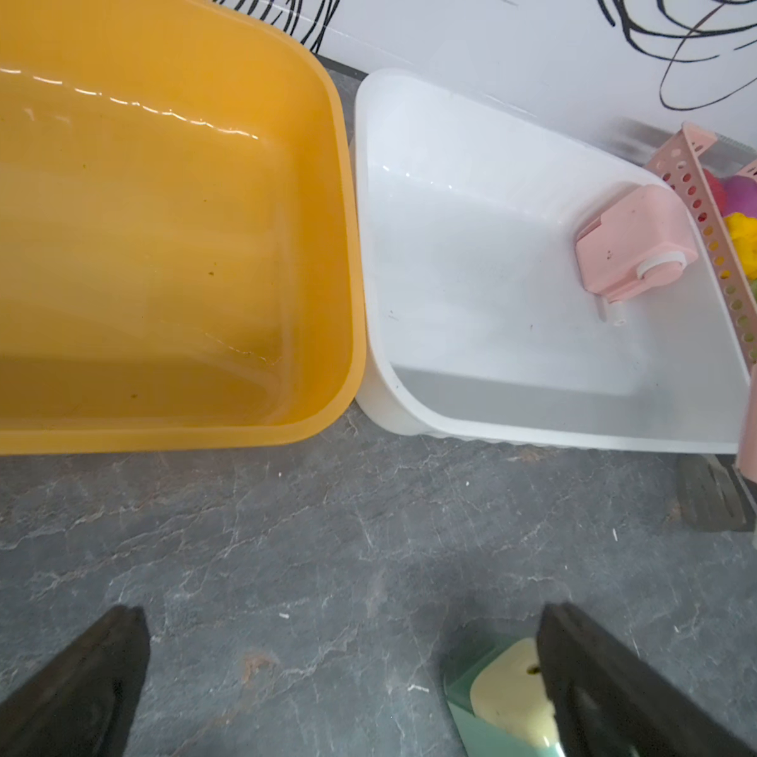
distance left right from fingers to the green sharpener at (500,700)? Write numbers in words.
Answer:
Right by eighty millimetres.
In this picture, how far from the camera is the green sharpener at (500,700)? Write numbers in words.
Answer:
Two hundred nine millimetres.
